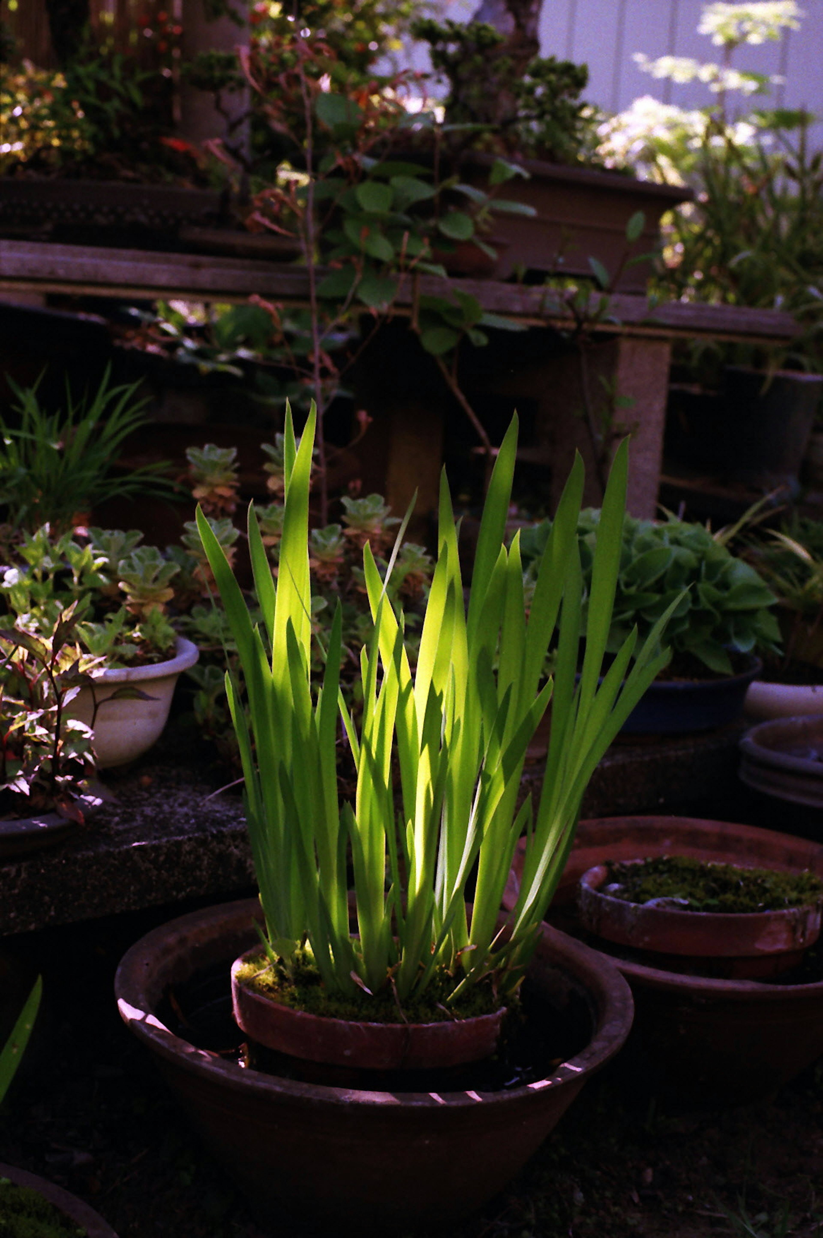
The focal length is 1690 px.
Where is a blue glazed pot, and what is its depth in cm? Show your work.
Position in the image: (690, 705)
Edges: (623, 726), (761, 669)
Size in pixels = sqrt((761 - 623)^2 + (726 - 669)^2) = 149 px
Actual size: about 16.0 cm
Distance from the camera = focal length * actual size / size in pixels = 1690 * 16.0 / 149 = 181.5 cm
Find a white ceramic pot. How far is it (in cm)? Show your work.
Position in the image: (131, 712)
Edges: (94, 750), (191, 641)
Size in pixels = sqrt((191 - 94)^2 + (750 - 641)^2) = 146 px
Actual size: about 13.1 cm
Distance from the camera = focal length * actual size / size in pixels = 1690 * 13.1 / 146 = 151.6 cm
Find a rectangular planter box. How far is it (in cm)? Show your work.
Position in the image: (576, 219)
Edges: (464, 175), (657, 227)
Size in pixels = sqrt((657 - 464)^2 + (227 - 175)^2) = 200 px
Actual size: about 29.5 cm
Distance from the camera = focal length * actual size / size in pixels = 1690 * 29.5 / 200 = 249.3 cm
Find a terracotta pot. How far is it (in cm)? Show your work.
Position in the image: (360, 1035)
Edges: (234, 1015), (494, 1050)
Size in pixels = sqrt((494 - 234)^2 + (1050 - 1015)^2) = 262 px
Actual size: about 19.1 cm
Distance from the camera = focal length * actual size / size in pixels = 1690 * 19.1 / 262 = 123.2 cm
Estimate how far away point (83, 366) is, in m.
2.71
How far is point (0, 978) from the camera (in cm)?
146.5
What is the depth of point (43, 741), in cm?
138.0
